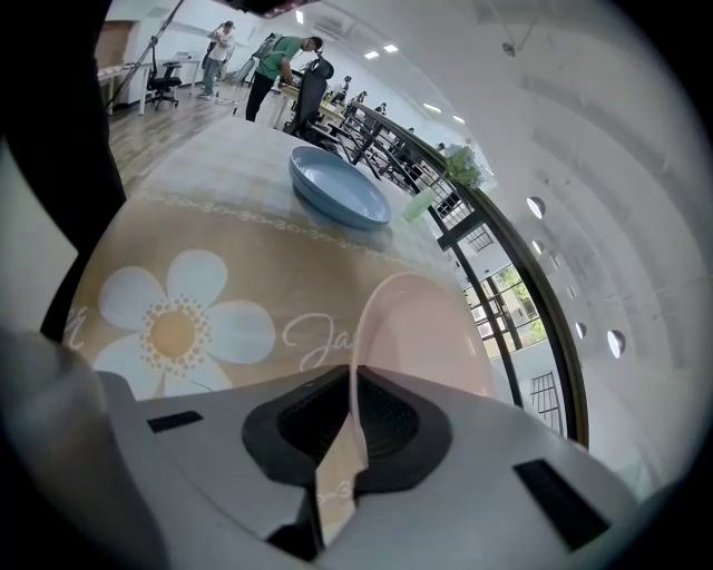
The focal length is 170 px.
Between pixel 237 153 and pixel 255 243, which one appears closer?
pixel 255 243

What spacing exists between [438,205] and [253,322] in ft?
17.626

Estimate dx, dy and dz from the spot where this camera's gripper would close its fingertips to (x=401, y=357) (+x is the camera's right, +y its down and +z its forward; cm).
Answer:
(5.1, 1.9, 4.3)

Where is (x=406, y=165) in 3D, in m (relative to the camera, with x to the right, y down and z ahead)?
(1.174, -2.720, 3.329)

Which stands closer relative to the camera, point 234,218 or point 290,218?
point 234,218

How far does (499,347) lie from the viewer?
1.555 ft

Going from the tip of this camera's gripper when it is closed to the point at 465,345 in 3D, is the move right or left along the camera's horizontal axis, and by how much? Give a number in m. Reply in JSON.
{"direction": "right", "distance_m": 0.139}

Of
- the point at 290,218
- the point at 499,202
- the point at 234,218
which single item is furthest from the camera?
the point at 499,202

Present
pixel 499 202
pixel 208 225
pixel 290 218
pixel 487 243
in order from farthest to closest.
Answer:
pixel 487 243 > pixel 499 202 > pixel 290 218 > pixel 208 225

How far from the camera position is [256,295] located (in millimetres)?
156

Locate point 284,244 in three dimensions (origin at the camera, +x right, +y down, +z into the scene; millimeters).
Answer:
(-92, -51, 207)

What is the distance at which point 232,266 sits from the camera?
6.05 inches

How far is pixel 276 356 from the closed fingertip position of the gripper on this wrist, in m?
0.075

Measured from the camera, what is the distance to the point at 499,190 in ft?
11.996

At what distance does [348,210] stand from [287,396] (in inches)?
9.90

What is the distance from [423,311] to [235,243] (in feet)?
0.734

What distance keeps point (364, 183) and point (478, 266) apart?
6.910 meters

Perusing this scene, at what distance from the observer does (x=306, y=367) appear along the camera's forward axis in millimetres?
150

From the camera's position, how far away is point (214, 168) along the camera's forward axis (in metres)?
0.192

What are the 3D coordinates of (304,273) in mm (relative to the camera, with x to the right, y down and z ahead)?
(-63, -12, 204)

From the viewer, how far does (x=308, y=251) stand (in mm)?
225

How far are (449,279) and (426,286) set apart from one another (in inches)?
15.77

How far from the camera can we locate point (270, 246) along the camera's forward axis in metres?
0.192

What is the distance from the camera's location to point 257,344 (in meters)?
0.135

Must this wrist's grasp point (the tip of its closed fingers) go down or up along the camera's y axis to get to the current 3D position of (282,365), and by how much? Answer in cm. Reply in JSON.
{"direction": "down", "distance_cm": 2.3}

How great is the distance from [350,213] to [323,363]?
0.716 ft

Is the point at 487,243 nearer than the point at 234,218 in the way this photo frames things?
No
